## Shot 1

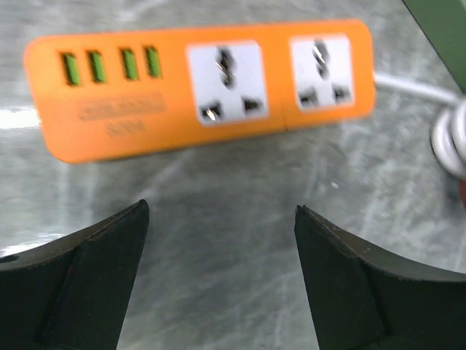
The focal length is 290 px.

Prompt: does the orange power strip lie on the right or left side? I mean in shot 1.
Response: left

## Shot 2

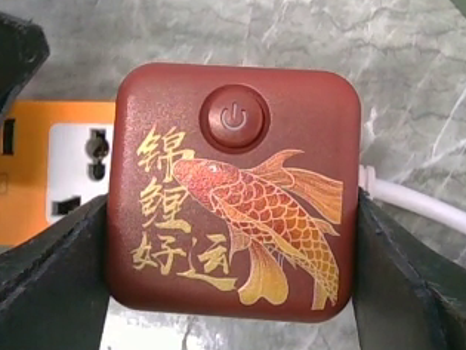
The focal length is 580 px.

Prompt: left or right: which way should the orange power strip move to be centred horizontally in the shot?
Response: right

